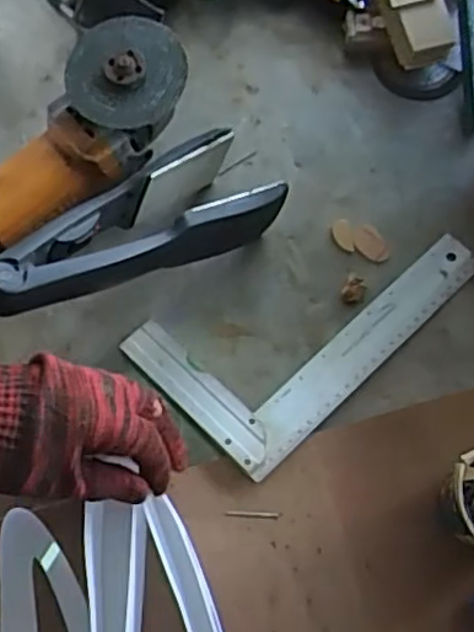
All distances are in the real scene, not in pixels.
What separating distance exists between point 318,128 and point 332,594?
379mm

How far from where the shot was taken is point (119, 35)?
1.839 feet

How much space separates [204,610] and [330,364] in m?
0.201

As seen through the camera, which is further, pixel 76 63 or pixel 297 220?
pixel 297 220

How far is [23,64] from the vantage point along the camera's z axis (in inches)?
26.12

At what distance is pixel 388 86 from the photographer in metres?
0.665

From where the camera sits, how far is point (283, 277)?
602 mm

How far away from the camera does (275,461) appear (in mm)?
525

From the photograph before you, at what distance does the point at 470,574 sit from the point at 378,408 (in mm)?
134

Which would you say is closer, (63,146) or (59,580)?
(59,580)

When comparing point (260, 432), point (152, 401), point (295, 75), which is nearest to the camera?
point (152, 401)

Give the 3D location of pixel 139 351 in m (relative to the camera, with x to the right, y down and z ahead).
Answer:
(-0.074, 0.027, 0.563)

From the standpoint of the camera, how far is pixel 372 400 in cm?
56.2

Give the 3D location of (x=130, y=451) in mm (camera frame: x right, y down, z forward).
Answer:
(-64, 81, 437)

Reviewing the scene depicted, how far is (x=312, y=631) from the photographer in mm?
492

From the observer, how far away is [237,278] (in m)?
0.608

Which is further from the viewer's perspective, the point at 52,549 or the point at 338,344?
the point at 338,344

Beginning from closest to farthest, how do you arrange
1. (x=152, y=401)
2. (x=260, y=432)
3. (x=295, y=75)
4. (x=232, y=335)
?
(x=152, y=401), (x=260, y=432), (x=232, y=335), (x=295, y=75)

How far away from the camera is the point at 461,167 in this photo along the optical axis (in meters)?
0.637

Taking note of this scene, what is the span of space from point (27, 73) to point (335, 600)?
50.0cm

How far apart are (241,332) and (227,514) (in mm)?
145

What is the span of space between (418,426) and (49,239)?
290mm

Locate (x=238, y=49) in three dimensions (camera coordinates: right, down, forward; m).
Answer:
(0.002, -0.231, 0.679)
